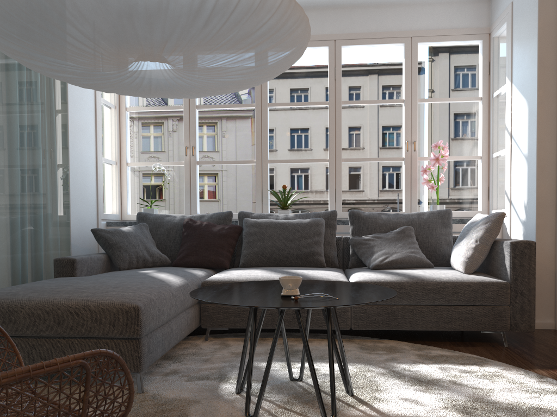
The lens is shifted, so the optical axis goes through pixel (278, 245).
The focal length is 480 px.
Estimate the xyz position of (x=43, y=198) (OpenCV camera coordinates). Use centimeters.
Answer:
(-165, -32, 337)

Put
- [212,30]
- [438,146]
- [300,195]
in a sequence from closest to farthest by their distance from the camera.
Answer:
[212,30] < [438,146] < [300,195]

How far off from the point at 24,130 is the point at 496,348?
3290 millimetres

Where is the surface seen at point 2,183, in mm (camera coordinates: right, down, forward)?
(-1685, -375, 2936)

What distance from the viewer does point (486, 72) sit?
14.2 feet

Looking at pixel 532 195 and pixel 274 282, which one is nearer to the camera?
pixel 274 282

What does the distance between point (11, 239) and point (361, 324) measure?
7.40 feet

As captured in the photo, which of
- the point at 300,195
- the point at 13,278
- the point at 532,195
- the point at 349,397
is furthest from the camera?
the point at 300,195

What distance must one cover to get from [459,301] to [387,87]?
57.0 m

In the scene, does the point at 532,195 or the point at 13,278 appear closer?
the point at 13,278

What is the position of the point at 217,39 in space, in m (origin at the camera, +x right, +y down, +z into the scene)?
(-0.24, -0.80, 1.88)

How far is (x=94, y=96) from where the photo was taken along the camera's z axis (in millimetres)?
4134

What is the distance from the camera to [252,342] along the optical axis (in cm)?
190

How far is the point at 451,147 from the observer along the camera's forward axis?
51.2m

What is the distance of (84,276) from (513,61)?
143 inches

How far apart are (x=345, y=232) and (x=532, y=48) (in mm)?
1944

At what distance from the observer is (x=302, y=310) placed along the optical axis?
9.89 ft

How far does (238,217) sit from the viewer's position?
400 cm

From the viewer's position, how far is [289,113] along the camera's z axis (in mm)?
59653

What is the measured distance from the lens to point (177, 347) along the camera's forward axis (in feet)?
9.64

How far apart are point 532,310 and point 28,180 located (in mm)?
3311

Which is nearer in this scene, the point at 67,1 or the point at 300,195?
the point at 67,1

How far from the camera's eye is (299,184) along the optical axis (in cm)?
5985
